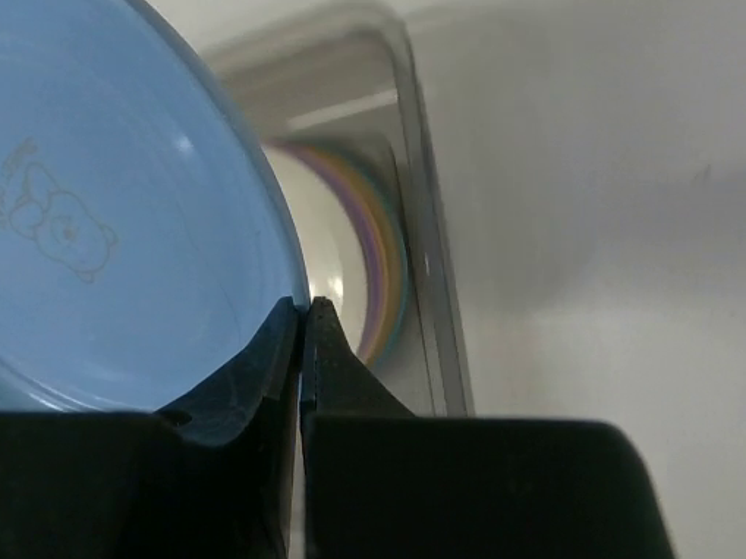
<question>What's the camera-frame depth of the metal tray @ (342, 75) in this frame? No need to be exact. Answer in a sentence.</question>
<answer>I'd say 17 inches.</answer>
